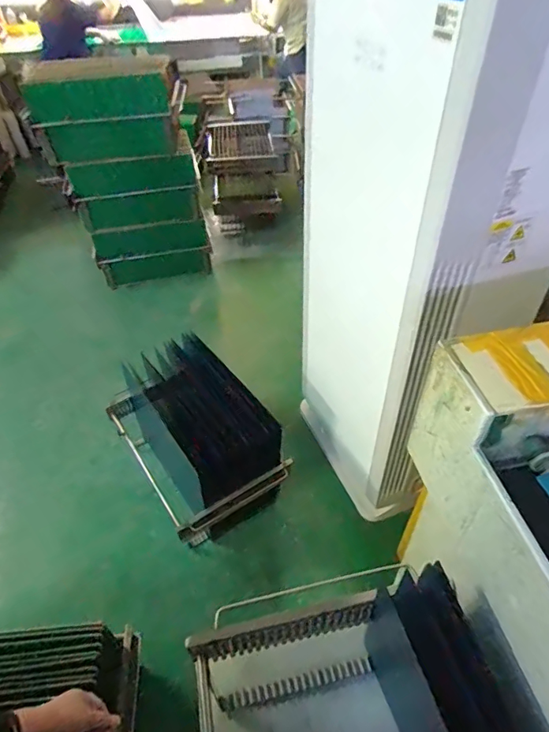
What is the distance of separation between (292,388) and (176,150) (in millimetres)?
1303

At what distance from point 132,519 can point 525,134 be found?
1594mm

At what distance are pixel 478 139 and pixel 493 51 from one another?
125 mm

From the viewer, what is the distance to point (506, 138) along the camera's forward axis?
773 mm

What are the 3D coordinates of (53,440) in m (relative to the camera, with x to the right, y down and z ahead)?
(-0.951, 0.320, 2.003)

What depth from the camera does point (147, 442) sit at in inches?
71.36

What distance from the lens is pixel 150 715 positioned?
52.60 inches

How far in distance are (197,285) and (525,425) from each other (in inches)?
92.40

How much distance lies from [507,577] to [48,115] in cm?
257.9

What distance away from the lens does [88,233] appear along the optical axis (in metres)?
2.650

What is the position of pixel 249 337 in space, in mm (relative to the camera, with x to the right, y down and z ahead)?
(-137, -154, 2563)

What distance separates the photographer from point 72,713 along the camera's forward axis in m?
0.626

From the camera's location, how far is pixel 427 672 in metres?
0.681

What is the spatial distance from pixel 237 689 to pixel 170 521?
840mm

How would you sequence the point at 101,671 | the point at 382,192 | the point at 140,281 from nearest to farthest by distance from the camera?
the point at 101,671
the point at 382,192
the point at 140,281

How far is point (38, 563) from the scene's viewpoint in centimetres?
160.5

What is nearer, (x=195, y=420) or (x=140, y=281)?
(x=195, y=420)

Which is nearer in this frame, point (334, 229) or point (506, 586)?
point (506, 586)

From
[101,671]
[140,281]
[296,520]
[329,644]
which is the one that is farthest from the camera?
[140,281]

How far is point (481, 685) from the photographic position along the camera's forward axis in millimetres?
634

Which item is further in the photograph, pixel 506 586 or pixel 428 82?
pixel 428 82

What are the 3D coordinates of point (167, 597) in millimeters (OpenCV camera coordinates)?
(-343, 743, 1495)

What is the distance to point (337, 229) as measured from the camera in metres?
1.542
